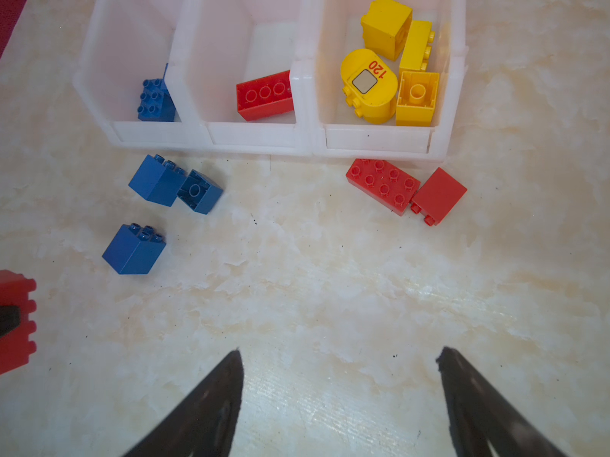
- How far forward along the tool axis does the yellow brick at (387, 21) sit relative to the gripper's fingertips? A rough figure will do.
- 24 centimetres.
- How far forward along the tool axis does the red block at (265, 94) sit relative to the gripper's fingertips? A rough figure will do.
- 24 centimetres.
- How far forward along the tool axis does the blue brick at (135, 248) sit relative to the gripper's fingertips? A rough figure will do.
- 16 centimetres.
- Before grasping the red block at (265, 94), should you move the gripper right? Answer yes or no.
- No.
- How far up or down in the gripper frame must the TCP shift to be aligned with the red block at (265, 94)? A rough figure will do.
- Up by 8 centimetres.
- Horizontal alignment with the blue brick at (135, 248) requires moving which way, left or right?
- Left.
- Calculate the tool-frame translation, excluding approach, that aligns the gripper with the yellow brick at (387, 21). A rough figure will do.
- Right by 4 centimetres, then up by 14 centimetres.
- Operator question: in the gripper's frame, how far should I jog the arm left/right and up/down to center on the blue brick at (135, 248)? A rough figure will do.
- Left by 21 centimetres, then down by 5 centimetres.
